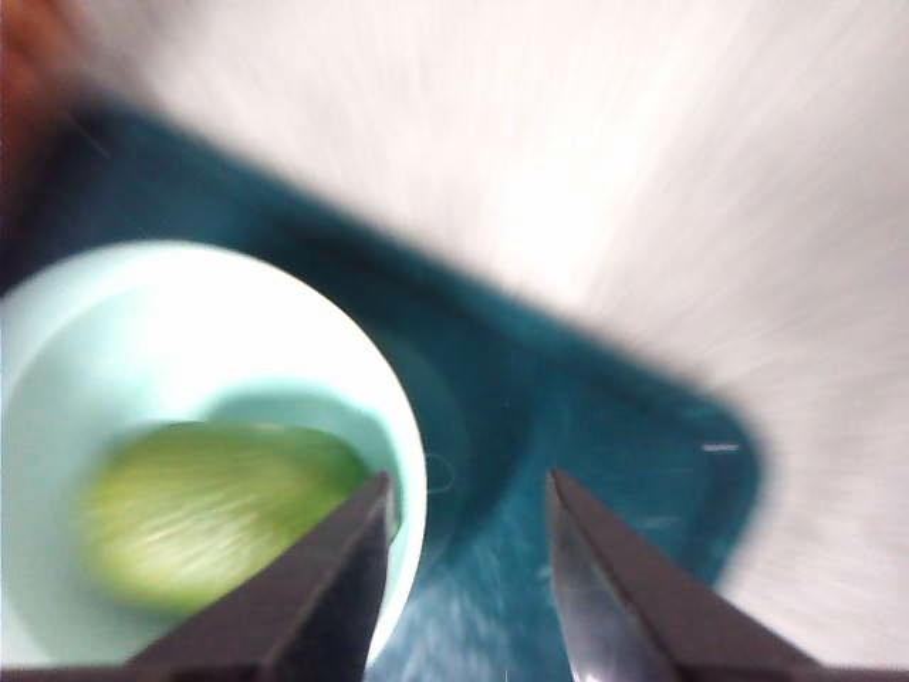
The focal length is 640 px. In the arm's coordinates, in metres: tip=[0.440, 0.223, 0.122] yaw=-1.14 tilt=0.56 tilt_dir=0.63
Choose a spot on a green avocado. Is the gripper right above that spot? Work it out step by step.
Green avocado: pixel (199, 512)
Where the gripper would land: (498, 478)
Gap right in the picture ≈ -0.072 m
Gap up in the picture ≈ -0.008 m
Picture right, in the arm's axes = (cos(yaw), sin(yaw)) = (cos(-1.14), sin(-1.14)) = (0.418, -0.909)
Picture up, in the arm's axes = (-sin(yaw), cos(yaw)) = (0.909, 0.418)
Move = gap right × picture right + gap up × picture up = -0.072 × (0.418, -0.909) + (-0.008) × (0.909, 0.418) = (-0.037, 0.062) m
New position = tip + move = (0.440, 0.223) + (-0.037, 0.062) = (0.403, 0.285) m
Length of the move = √((-0.037)² + 0.062²) = 0.072 m
Lined up (within 0.02 m)? 0.072 ≥ 0.02, so no
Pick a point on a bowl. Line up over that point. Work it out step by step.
Bowl: pixel (85, 355)
Where the gripper would land: (498, 478)
Gap right in the picture ≈ -0.117 m
Gap up in the picture ≈ 0.034 m
Picture right, in the arm's axes = (cos(yaw), sin(yaw)) = (cos(-1.14), sin(-1.14)) = (0.418, -0.909)
Picture up, in the arm's axes = (-sin(yaw), cos(yaw)) = (0.909, 0.418)
Move = gap right × picture right + gap up × picture up = -0.117 × (0.418, -0.909) + 0.034 × (0.909, 0.418) = (-0.018, 0.121) m
New position = tip + move = (0.440, 0.223) + (-0.018, 0.121) = (0.422, 0.344) m
Length of the move = √((-0.018)² + 0.121²) = 0.122 m
Lined up before the move (within 0.02 m)? 0.122 ≥ 0.02, so no
